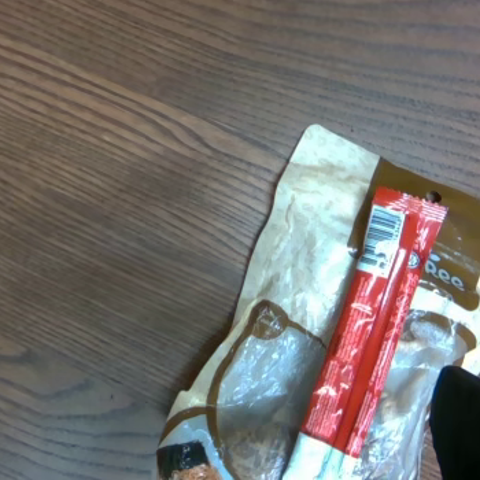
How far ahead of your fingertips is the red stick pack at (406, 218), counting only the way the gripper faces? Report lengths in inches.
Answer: 4.9
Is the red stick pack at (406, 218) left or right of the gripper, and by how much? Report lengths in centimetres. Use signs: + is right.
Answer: +10.4
